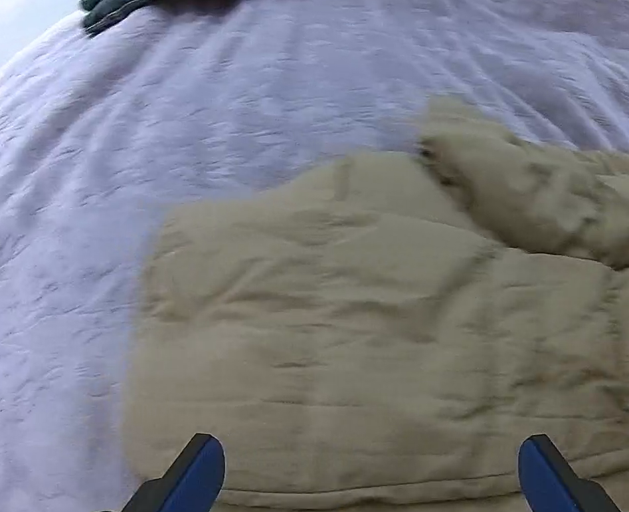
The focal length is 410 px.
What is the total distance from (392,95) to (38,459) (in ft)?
1.437

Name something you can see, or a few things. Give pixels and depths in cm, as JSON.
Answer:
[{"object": "collar", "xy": [552, 198], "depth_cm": 25.6}, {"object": "tan puffer jacket", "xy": [400, 338], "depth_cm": 20.8}]

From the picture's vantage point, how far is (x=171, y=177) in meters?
0.323

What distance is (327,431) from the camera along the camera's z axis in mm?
175

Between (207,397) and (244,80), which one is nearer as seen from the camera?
(207,397)

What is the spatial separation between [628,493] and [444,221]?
20.9 cm

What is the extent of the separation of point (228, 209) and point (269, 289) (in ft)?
0.215

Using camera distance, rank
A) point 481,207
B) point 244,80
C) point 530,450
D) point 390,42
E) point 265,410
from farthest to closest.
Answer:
point 390,42
point 244,80
point 481,207
point 265,410
point 530,450

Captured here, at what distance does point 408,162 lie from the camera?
28.2 centimetres

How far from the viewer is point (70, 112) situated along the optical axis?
0.397 meters

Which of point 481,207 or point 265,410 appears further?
point 481,207

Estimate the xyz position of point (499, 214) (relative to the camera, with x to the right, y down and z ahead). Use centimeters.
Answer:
(12.4, -3.2, 26.0)

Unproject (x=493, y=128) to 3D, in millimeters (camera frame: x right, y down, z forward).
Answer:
(130, -102, 281)

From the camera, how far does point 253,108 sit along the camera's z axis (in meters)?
0.379

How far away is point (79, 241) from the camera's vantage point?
0.933 ft

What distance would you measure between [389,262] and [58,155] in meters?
0.350

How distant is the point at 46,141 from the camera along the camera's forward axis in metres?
0.366

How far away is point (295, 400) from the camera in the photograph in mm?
182
